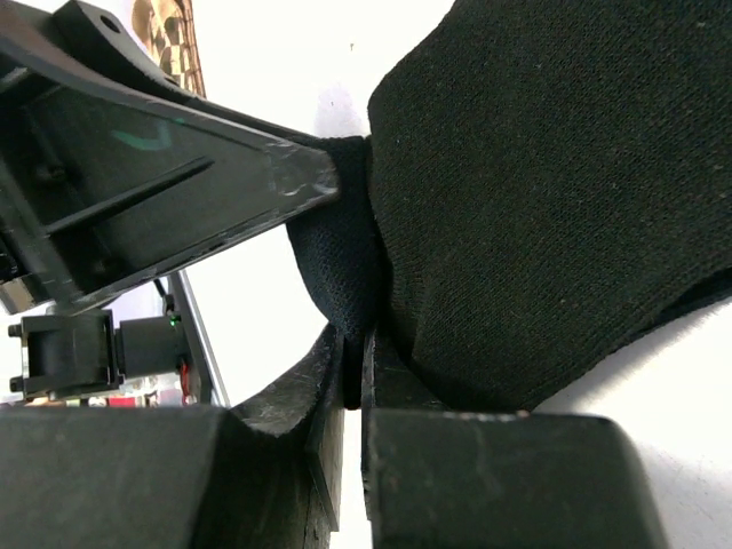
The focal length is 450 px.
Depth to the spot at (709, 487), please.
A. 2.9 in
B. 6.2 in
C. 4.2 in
A

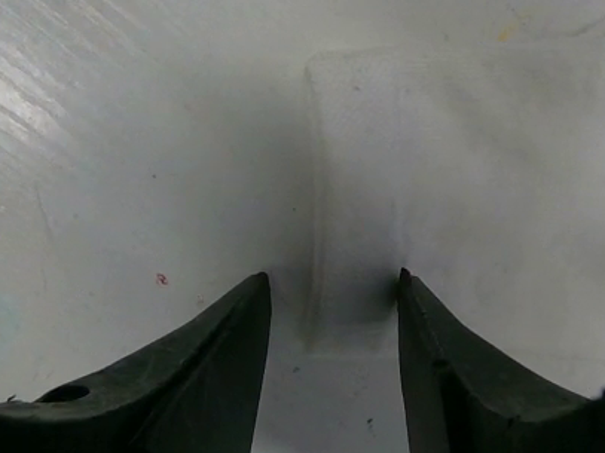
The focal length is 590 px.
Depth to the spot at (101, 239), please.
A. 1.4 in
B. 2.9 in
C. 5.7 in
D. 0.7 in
C

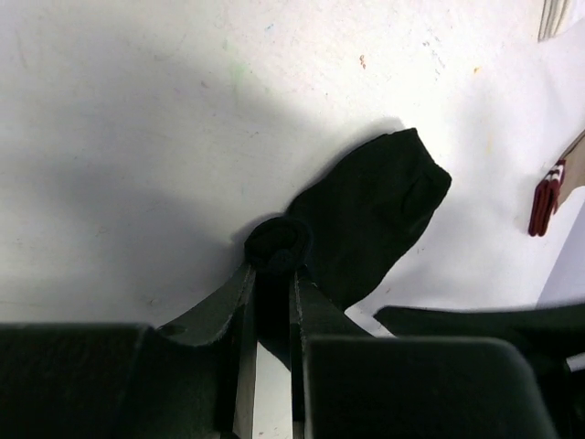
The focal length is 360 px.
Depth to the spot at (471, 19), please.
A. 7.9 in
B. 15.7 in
A

